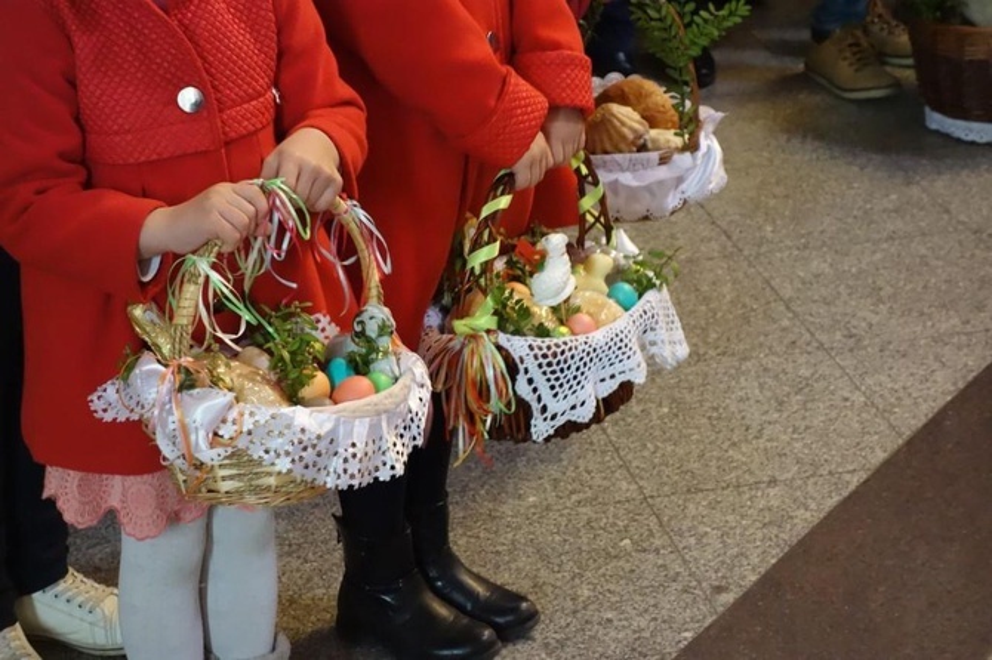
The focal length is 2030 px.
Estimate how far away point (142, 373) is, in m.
1.84
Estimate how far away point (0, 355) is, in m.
2.11
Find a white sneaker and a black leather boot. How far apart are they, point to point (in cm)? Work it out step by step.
White sneaker: at (74, 616), depth: about 227.3 cm
Black leather boot: at (465, 579), depth: about 231.4 cm
Gap in the image plane: about 43.8 cm
Depth gap = 231.4 - 227.3 = 4.1 cm
Distance = sqrt(gap in the image plane^2 + depth gap^2) = sqrt(43.8^2 + 4.1^2) = 44.0 cm
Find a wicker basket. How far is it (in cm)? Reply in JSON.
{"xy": [240, 463], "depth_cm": 181.8}
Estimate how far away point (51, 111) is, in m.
1.82
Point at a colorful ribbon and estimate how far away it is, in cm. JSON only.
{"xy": [471, 388], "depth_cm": 205.1}
